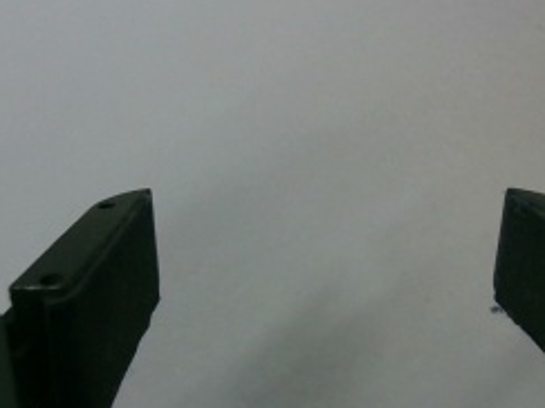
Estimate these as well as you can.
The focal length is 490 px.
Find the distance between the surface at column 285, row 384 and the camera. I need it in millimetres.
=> Approx. 137 mm
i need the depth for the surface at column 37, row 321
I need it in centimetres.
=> Approx. 6.6 cm
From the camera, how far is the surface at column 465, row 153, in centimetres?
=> Approx. 17.6 cm
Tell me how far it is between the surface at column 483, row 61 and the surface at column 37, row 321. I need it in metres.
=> Approx. 0.197 m
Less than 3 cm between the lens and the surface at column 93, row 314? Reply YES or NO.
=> NO
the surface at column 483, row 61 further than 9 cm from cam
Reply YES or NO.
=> YES
